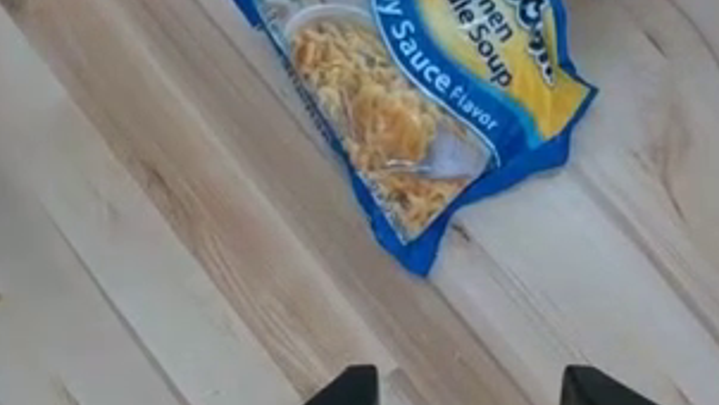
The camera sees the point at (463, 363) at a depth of 0.334 meters.
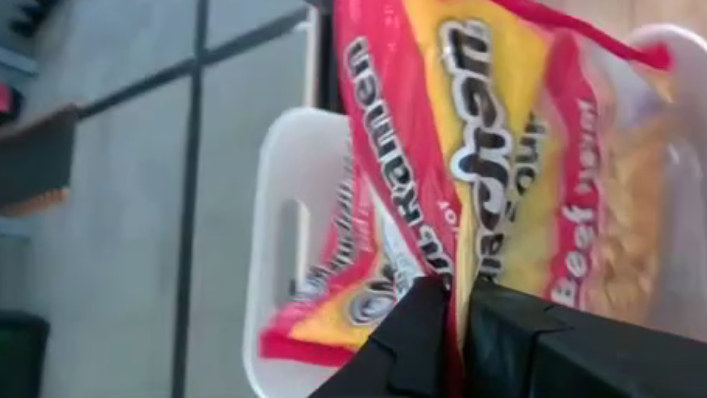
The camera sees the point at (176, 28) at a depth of 1.980 meters.
